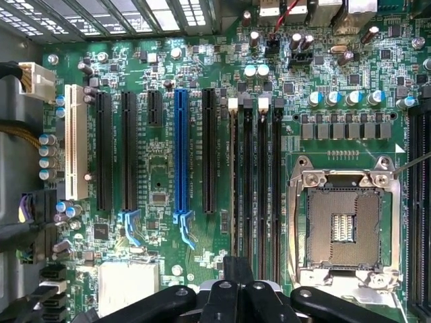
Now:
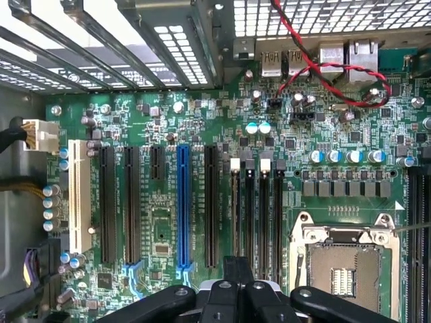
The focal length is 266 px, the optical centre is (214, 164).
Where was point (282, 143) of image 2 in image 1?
[280, 87]
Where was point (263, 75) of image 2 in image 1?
[261, 14]
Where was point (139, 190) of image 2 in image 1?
[136, 138]
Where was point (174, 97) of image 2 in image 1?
[171, 43]
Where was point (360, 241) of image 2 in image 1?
[360, 184]
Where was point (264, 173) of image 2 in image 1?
[263, 113]
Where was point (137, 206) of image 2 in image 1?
[133, 152]
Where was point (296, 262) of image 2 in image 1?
[295, 208]
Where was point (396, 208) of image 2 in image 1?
[397, 151]
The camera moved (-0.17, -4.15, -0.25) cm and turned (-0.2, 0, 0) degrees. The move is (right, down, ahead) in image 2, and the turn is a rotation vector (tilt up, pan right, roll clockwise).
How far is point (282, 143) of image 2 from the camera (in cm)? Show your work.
In image 1: (280, 87)
Lens distortion: small
With the camera's turn undone = (280, 87) rotated by (0.2, 0, 0) degrees = (280, 86)
Disparity in y = 86 - 143 = -57 px
Pixels from centre = 86 - 164 = -78 px
Depth = (focal length * move down - pixels from centre * move ahead) / disparity = (266 * (-4.15) - (-78) * (-0.25)) / (-57) = (-1103.9 - 19.5) / (-57) = -1123.4 / (-57) = 19.7 cm
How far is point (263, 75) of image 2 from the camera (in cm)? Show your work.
In image 1: (261, 14)
Lens distortion: small
With the camera's turn undone = (261, 14) rotated by (0.2, 0, 0) degrees = (261, 13)
Disparity in y = 13 - 75 = -62 px
Pixels from centre = 13 - 164 = -151 px
Depth = (focal length * move down - pixels from centre * move ahead) / disparity = (266 * (-4.15) - (-151) * (-0.25)) / (-62) = (-1103.9 - 37.75) / (-62) = -1141.65 / (-62) = 18.4 cm
